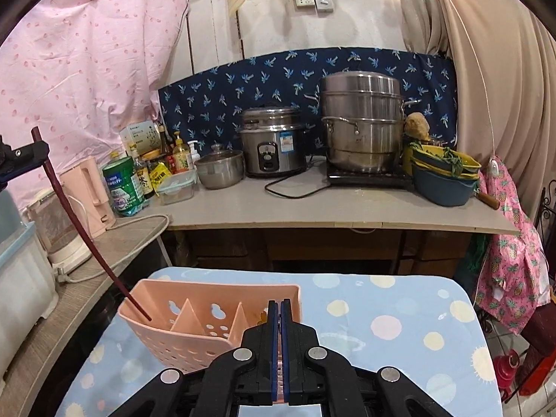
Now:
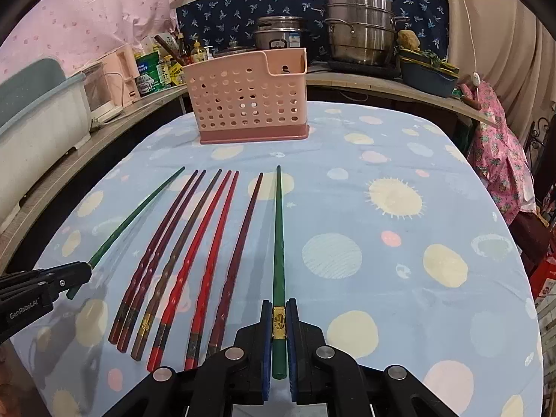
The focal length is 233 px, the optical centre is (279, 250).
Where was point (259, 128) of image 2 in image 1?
hidden
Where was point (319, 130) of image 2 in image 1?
hidden
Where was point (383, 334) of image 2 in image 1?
out of view
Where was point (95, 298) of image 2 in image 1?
out of view
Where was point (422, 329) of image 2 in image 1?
out of view
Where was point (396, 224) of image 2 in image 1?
out of view
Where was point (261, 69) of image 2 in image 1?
hidden
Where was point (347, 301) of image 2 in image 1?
out of view
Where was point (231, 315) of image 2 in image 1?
out of view
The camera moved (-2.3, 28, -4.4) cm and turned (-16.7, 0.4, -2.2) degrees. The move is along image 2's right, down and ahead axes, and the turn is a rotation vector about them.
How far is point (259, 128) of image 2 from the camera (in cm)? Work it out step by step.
Same point in image 1: hidden, so can't triangulate
Estimated depth ≈ 32.1 cm
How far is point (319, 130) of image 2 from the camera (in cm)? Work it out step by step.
Same point in image 1: hidden, so can't triangulate
Estimated depth ≈ 34.5 cm
